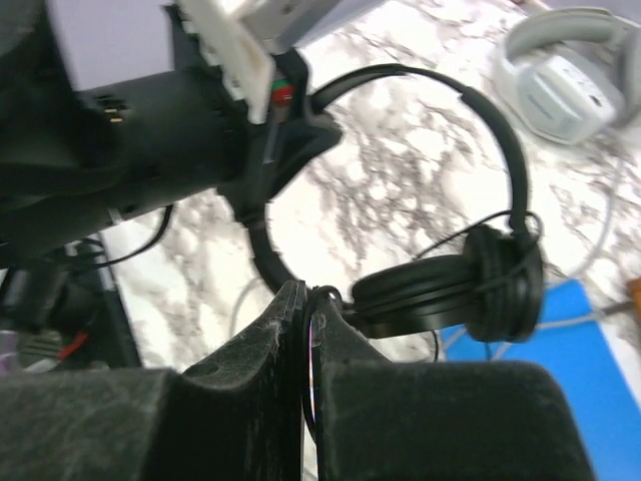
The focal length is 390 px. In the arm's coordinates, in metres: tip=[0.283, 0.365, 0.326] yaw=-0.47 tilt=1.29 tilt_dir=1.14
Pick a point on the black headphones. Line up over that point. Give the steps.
Black headphones: pixel (488, 288)
Going straight down, the gripper lands at: (359, 374)
Gap right in the image ≈ 0.082 m
Gap up in the image ≈ 0.017 m
Image right, in the arm's axes = (cos(yaw), sin(yaw)) = (cos(-0.47), sin(-0.47)) = (0.892, -0.453)
Image up, in the arm's axes = (-sin(yaw), cos(yaw)) = (0.453, 0.892)
Move = gap right × image right + gap up × image up = 0.082 × (0.892, -0.453) + 0.017 × (0.453, 0.892) = (0.081, -0.022) m
Goal = tip + move = (0.283, 0.365) + (0.081, -0.022) = (0.364, 0.343) m
Length of the move = √(0.081² + (-0.022)²) = 0.084 m
Lined up already (within 0.02 m)? 0.084 ≥ 0.02, so no
